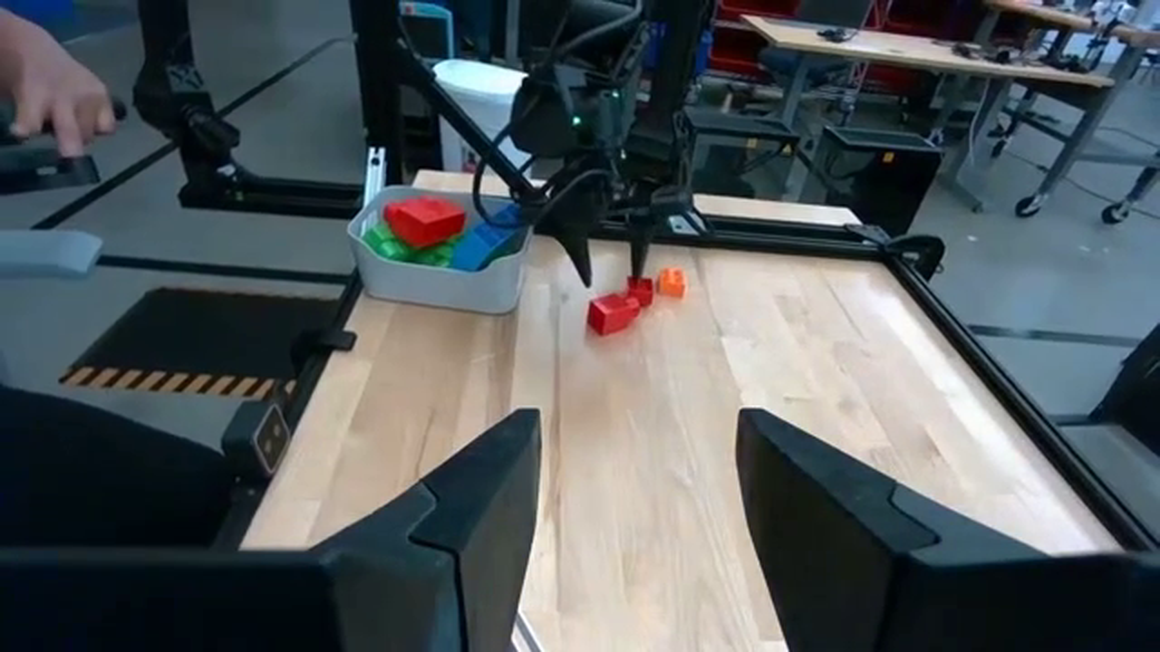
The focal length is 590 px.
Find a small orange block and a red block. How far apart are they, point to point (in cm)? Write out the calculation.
Small orange block: pixel (671, 281), depth: about 73.4 cm
Red block: pixel (425, 218), depth: about 65.5 cm
Offset across the image: about 29.3 cm
Depth offset = 73.4 - 65.5 = 7.9 cm
Distance = sqrt(offset across the image^2 + depth offset^2) = sqrt(29.3^2 + 7.9^2) = 30.3 cm
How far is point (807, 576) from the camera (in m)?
0.078
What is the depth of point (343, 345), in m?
0.598
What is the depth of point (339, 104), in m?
3.537
